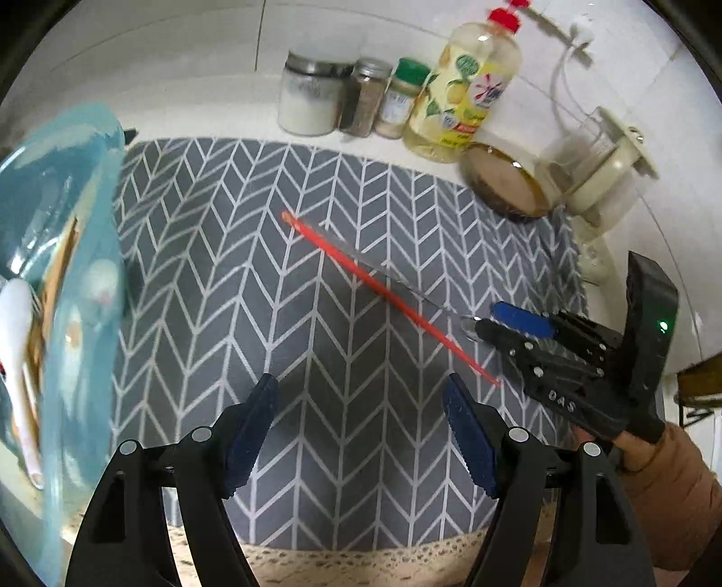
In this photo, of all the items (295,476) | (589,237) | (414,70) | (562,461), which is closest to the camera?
(562,461)

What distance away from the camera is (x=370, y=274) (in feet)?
0.731

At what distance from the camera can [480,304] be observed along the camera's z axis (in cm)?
24.2

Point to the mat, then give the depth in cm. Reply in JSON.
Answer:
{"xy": [271, 294], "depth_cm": 19.4}

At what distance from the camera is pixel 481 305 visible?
24.2cm

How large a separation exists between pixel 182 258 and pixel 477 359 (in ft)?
0.833

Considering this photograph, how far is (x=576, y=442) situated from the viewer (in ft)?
0.698

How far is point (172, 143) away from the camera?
213 millimetres

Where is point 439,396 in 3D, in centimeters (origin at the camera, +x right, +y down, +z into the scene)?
(6.0, 6.8, 19.7)

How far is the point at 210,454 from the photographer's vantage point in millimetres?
63

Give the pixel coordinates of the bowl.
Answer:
(68, 226)

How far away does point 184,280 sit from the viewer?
17.7 cm

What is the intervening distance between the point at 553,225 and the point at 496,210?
8.3 centimetres

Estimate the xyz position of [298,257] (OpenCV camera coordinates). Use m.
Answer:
(-0.049, -0.038, 0.211)

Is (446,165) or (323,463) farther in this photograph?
(446,165)

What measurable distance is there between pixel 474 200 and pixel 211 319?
0.308 metres

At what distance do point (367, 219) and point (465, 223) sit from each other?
0.380ft

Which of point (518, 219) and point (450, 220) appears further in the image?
point (518, 219)

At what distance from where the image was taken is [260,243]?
8.13 inches

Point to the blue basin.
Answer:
(86, 289)
